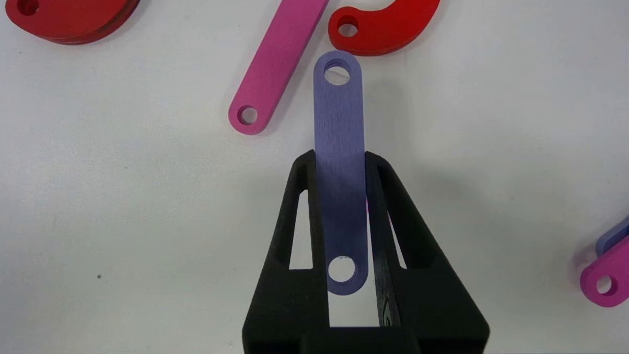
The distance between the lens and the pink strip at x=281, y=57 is 15cm.
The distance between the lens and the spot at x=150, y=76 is 16cm.
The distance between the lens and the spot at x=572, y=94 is 17cm.
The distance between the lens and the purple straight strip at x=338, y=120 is 12cm.
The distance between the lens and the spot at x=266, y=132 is 16cm.
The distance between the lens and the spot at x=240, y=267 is 16cm.
